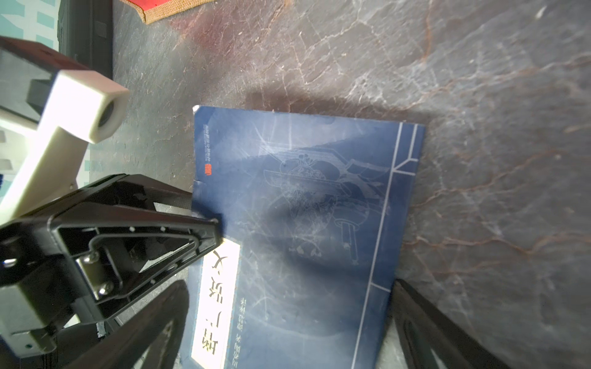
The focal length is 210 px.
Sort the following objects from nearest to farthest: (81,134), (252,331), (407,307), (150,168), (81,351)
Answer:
1. (407,307)
2. (81,134)
3. (252,331)
4. (150,168)
5. (81,351)

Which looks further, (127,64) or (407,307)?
(127,64)

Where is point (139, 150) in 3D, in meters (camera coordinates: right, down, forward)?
(-0.231, -0.041, 0.316)

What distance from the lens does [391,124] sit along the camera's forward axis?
9.1cm

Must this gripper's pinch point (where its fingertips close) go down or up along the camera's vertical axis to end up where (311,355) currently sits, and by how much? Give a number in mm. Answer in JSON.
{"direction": "down", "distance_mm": 38}

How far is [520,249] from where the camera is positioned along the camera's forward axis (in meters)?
0.074

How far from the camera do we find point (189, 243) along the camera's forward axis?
5.61 inches

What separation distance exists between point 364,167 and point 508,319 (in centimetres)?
7.2

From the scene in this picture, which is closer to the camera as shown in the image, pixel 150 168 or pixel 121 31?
pixel 150 168

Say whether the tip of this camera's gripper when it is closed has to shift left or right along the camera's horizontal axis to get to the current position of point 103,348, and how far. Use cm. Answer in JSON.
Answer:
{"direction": "left", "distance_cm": 5.6}

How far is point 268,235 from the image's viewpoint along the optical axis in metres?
0.126

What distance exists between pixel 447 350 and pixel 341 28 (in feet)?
0.461

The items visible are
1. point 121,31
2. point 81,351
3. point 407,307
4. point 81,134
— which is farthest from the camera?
point 121,31

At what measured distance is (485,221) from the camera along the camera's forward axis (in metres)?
0.079

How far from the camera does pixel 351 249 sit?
0.331ft

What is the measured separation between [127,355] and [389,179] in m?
0.110

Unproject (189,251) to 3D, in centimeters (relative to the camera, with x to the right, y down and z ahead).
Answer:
(-6.8, 4.5, 13.9)

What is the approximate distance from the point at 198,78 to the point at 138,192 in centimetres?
12.1

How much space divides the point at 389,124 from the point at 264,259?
0.098m

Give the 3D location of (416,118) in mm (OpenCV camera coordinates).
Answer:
(57, -26, 94)

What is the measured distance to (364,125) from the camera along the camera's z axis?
0.316 feet

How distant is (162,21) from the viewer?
0.277m

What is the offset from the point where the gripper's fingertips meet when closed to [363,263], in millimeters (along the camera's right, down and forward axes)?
(34, -13, 3)

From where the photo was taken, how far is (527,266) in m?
0.072

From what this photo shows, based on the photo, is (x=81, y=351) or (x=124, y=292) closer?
(x=124, y=292)

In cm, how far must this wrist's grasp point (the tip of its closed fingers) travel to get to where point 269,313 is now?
4.2
